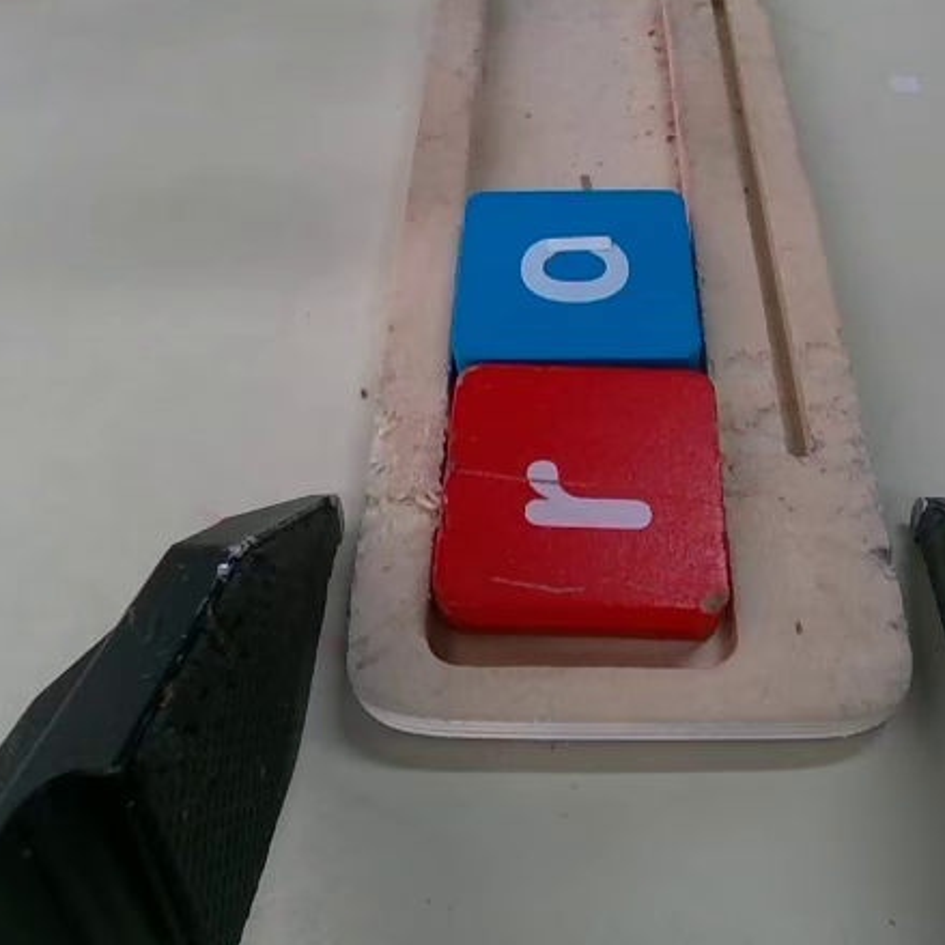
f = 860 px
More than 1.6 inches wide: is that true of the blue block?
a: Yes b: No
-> b
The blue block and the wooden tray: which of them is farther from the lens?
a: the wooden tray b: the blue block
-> a
